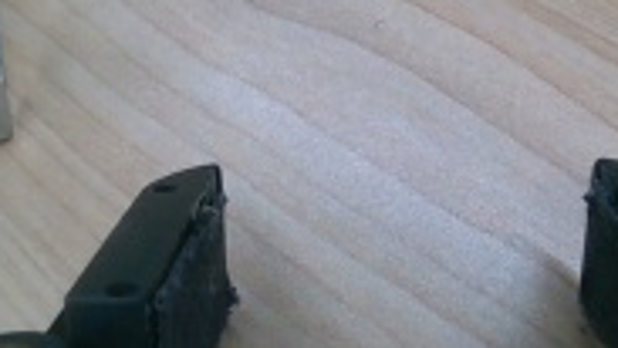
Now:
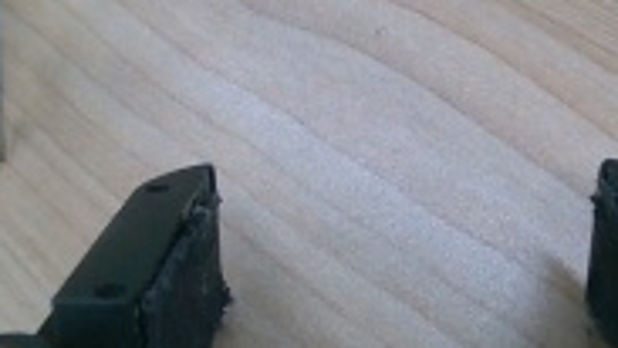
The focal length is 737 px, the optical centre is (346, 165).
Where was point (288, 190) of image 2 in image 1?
[289, 181]
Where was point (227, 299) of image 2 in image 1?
[233, 298]
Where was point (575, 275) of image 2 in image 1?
[573, 260]
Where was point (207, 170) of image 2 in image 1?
[214, 170]
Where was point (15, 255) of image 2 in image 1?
[22, 248]
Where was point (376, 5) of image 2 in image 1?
out of view
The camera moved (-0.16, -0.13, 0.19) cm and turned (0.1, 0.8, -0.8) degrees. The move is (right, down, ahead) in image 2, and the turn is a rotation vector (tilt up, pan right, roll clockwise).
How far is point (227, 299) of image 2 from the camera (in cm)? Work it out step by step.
In image 1: (233, 298)
Lens distortion: small
Corrected for the turn = (233, 298) rotated by (-0.1, -0.8, 0.8) degrees = (221, 298)
Shift in x = 221 - 227 = -6 px, too small to triangulate
Depth by eye ≈ 10.9 cm
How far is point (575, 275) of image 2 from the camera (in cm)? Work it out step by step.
In image 1: (573, 260)
Lens distortion: small
Corrected for the turn = (573, 260) rotated by (-0.1, -0.8, 0.8) degrees = (560, 264)
Shift in x = 560 - 575 = -15 px
Pixels from centre = 560 - 346 = 214 px
Depth = (focal length * move right - pixels from centre * move ahead) / shift = (737 * (-0.16) - 214 * 0.19) / (-15) = (-117.92 - 40.66) / (-15) = -158.58 / (-15) = 10.6 cm
